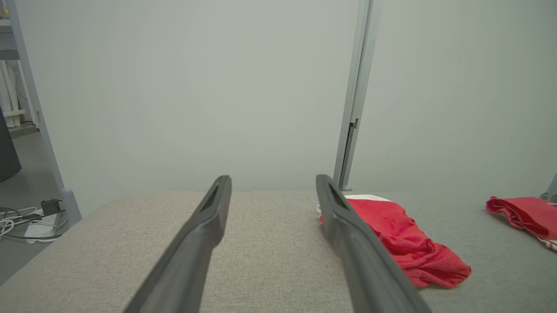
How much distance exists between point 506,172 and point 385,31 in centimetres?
80.7

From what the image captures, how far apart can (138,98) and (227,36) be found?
32.3cm

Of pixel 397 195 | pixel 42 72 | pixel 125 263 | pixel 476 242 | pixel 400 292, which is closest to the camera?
pixel 400 292

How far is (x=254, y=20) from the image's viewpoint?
602 millimetres

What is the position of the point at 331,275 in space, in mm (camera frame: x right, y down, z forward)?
(68, 140, 270)

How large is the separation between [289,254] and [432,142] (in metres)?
0.789

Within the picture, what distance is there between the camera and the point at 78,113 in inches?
24.27

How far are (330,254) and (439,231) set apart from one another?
21.5 cm

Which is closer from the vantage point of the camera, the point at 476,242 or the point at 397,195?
the point at 476,242

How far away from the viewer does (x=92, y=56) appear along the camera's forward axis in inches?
22.32

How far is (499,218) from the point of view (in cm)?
41.4

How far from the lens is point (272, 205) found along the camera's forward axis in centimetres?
43.6

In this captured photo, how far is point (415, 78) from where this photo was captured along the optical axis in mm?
717

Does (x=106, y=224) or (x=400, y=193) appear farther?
(x=400, y=193)

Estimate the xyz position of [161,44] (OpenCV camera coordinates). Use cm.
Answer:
(-32.6, -33.9, 58.6)

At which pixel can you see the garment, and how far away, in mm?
[404, 243], 254 mm

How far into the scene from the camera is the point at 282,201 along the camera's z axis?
45.2 cm

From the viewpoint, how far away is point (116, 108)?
628mm
